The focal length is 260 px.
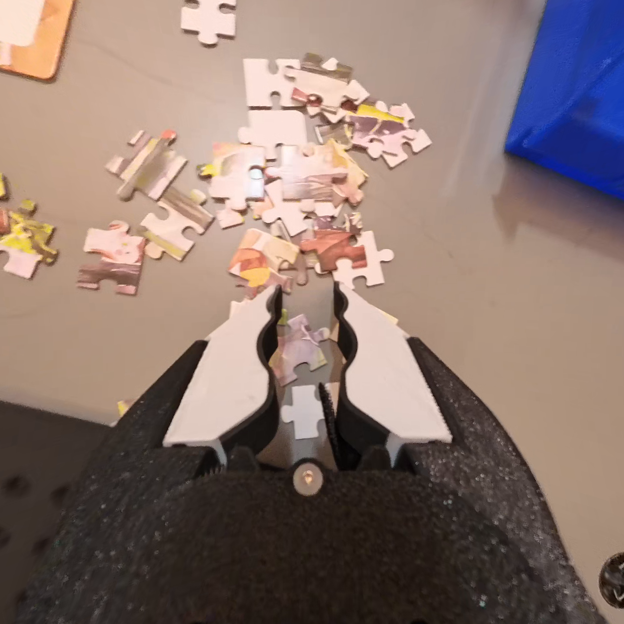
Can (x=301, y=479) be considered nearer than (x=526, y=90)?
Yes

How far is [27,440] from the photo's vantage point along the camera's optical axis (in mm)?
128

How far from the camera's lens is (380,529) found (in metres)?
0.045

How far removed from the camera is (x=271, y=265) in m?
0.160

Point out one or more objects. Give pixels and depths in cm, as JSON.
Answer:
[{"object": "blue plastic bin", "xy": [574, 101], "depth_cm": 12.5}]

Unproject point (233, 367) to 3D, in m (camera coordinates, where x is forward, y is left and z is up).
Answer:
(0.082, 0.025, -0.017)

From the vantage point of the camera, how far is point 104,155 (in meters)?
0.153

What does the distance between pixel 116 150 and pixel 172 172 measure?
1.31 inches

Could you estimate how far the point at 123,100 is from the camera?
0.156 m

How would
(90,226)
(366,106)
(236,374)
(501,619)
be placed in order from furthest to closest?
1. (366,106)
2. (90,226)
3. (236,374)
4. (501,619)

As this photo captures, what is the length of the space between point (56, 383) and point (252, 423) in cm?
14.7

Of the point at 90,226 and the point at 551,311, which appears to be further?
the point at 551,311

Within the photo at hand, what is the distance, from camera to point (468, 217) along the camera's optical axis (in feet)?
0.579

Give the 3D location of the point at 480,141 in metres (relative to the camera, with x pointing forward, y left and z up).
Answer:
(0.181, -0.116, 0.118)

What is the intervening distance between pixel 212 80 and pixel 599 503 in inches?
14.64

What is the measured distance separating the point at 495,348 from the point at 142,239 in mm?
231

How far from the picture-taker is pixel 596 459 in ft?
0.579

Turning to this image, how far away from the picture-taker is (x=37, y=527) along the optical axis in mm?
122
